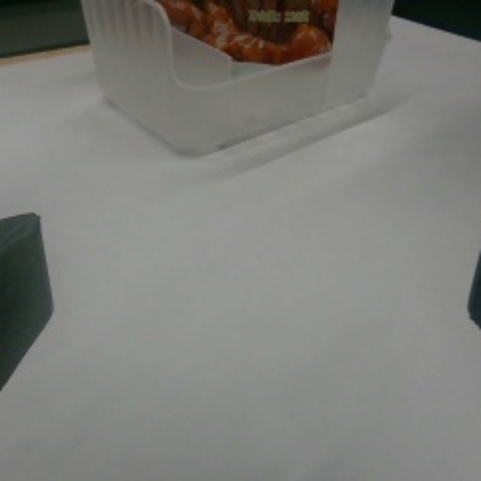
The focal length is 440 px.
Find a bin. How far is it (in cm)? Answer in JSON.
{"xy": [227, 95], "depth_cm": 27.9}
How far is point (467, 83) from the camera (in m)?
0.458
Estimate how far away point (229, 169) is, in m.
0.292
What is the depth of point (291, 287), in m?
0.213
